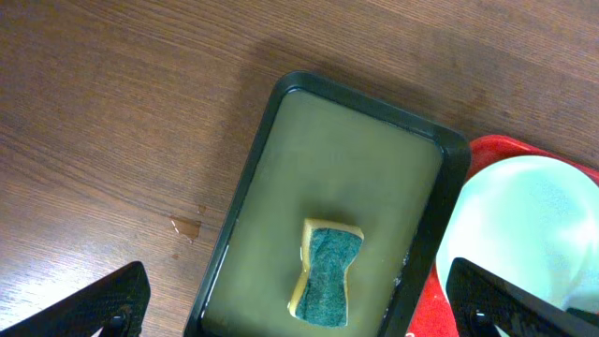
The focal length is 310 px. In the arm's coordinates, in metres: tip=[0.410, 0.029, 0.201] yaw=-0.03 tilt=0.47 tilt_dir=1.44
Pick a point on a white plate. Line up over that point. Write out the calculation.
White plate: at (522, 228)
Spot straight below the gripper: (289, 204)
Error right in the image ≈ 0.244 m
Error up in the image ≈ -0.025 m
Image right, in the arm's axes = (cos(yaw), sin(yaw)) = (cos(-0.03), sin(-0.03)) = (1.000, -0.030)
Image up, in the arm's axes = (-sin(yaw), cos(yaw)) = (0.030, 1.000)
Move = error right × image right + error up × image up = 0.244 × (1.000, -0.030) + (-0.025) × (0.030, 1.000) = (0.243, -0.032) m
New position = tip + move = (0.410, 0.029) + (0.243, -0.032) = (0.653, -0.003) m
Distance to move = √(0.243² + (-0.032)²) = 0.245 m
Lined up before moving (within 0.02 m)? 0.245 ≥ 0.02, so no
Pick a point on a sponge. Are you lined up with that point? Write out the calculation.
Sponge: at (331, 239)
Spot straight below the gripper: (289, 204)
Error right in the image ≈ 0.039 m
Error up in the image ≈ -0.029 m
Image right, in the arm's axes = (cos(yaw), sin(yaw)) = (cos(-0.03), sin(-0.03)) = (1.000, -0.030)
Image up, in the arm's axes = (-sin(yaw), cos(yaw)) = (0.030, 1.000)
Move = error right × image right + error up × image up = 0.039 × (1.000, -0.030) + (-0.029) × (0.030, 1.000) = (0.038, -0.030) m
New position = tip + move = (0.410, 0.029) + (0.038, -0.030) = (0.448, -0.001) m
Distance to move = √(0.038² + (-0.030)²) = 0.048 m
Lined up (within 0.02 m)? 0.048 ≥ 0.02, so no
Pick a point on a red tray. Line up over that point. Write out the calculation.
Red tray: at (493, 148)
Spot straight below the gripper: (289, 204)
Error right in the image ≈ 0.208 m
Error up in the image ≈ 0.058 m
Image right, in the arm's axes = (cos(yaw), sin(yaw)) = (cos(-0.03), sin(-0.03)) = (1.000, -0.030)
Image up, in the arm's axes = (-sin(yaw), cos(yaw)) = (0.030, 1.000)
Move = error right × image right + error up × image up = 0.208 × (1.000, -0.030) + 0.058 × (0.030, 1.000) = (0.210, 0.052) m
New position = tip + move = (0.410, 0.029) + (0.210, 0.052) = (0.620, 0.081) m
Distance to move = √(0.210² + 0.052²) = 0.216 m
Lined up before moving (within 0.02 m)? 0.216 ≥ 0.02, so no
